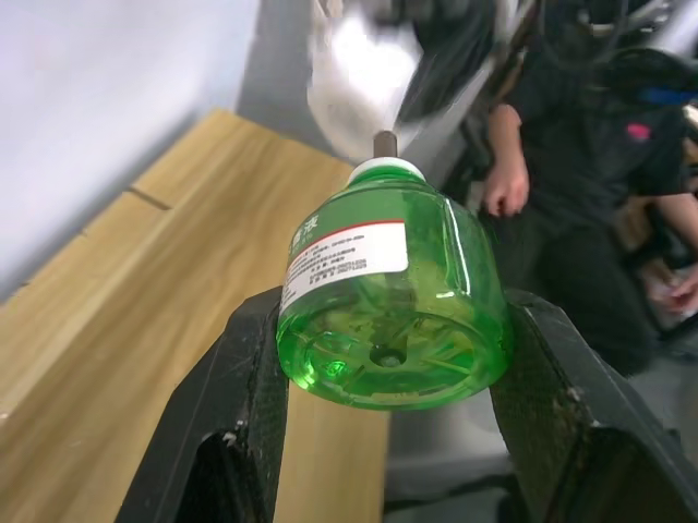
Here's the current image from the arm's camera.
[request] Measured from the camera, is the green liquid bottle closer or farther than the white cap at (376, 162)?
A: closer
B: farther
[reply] A
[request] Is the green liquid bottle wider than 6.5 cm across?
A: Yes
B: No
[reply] B
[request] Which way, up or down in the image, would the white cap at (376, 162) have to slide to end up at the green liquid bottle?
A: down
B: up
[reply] A
